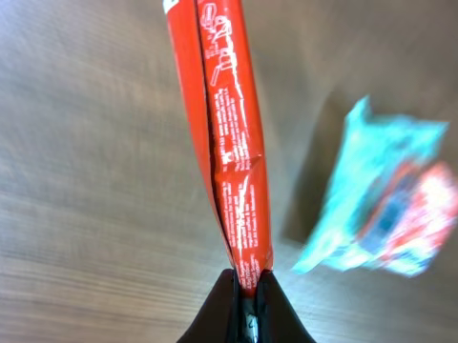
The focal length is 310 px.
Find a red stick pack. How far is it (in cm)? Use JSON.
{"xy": [204, 20], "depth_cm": 7.4}
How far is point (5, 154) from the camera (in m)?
0.185
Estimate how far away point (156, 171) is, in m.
0.209
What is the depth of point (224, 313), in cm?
6.5
